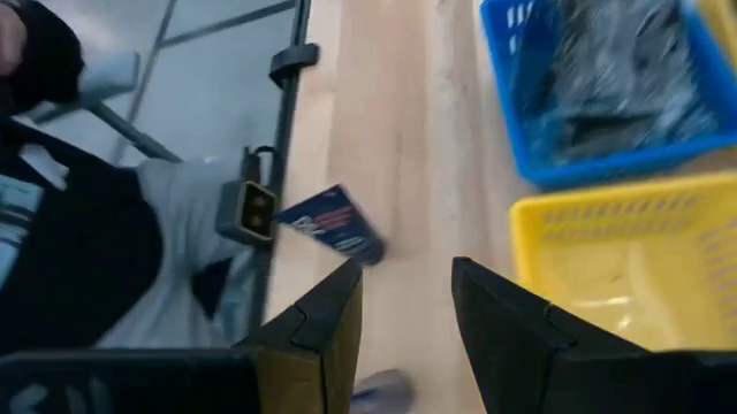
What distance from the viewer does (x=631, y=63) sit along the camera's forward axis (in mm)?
218

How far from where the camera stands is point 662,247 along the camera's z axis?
8.92 inches

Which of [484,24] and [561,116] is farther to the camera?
[484,24]

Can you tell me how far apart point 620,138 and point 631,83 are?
32 millimetres

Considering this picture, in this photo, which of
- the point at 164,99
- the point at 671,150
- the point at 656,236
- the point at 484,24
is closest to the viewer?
the point at 671,150

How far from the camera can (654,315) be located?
21.7 centimetres

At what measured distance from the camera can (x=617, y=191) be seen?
19.7 centimetres

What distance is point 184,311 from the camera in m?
0.529

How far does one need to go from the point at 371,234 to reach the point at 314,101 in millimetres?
182

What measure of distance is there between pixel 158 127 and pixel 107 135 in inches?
8.90

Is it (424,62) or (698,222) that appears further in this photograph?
(424,62)

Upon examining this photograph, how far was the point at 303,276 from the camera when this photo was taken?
1.033 ft

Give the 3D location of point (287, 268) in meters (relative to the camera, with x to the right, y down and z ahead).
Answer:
(-0.073, 0.051, 0.324)

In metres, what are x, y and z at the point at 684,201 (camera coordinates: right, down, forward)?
(0.167, -0.004, 0.197)

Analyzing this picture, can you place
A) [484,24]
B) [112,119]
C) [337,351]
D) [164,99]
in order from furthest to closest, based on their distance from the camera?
[164,99], [112,119], [484,24], [337,351]

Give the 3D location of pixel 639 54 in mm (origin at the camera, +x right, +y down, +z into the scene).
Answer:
(158, -92, 217)

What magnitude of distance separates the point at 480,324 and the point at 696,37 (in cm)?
23.8

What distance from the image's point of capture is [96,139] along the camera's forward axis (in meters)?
1.564

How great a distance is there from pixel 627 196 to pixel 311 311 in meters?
0.195

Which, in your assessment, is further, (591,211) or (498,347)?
(591,211)

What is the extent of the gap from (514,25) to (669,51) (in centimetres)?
10.7

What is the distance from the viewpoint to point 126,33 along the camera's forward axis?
2.159 meters

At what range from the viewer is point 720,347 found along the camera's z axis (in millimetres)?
201
